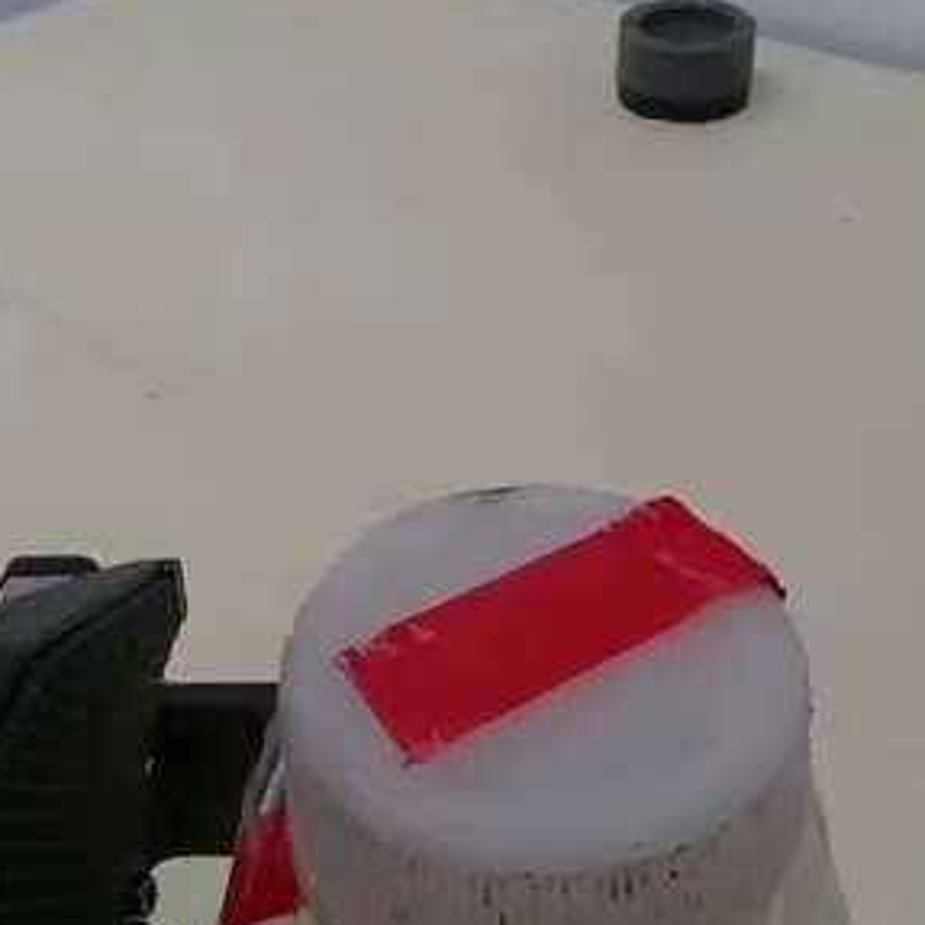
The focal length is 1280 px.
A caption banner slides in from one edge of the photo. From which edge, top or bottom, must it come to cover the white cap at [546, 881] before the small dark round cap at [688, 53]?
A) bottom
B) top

A)

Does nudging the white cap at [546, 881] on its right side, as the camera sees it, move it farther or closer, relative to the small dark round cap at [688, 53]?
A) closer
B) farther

B)

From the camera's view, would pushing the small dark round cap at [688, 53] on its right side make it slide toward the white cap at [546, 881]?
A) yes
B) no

A)

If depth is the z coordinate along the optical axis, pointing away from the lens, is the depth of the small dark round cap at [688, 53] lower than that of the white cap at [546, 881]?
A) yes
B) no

B)

